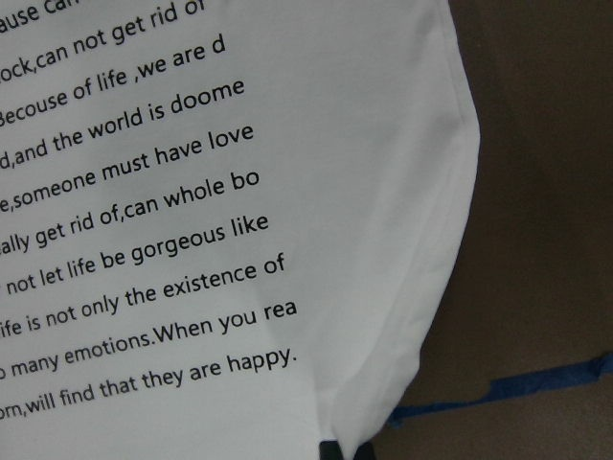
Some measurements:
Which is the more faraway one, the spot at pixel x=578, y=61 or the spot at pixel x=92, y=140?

The spot at pixel x=92, y=140

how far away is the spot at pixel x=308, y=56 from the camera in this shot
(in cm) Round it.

21 cm

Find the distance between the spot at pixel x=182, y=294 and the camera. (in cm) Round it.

23 cm

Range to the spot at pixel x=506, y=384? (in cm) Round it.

21 cm

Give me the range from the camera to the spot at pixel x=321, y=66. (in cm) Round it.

21 cm

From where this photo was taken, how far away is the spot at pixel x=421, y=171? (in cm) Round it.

21 cm

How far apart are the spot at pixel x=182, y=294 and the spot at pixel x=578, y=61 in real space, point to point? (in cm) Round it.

22 cm

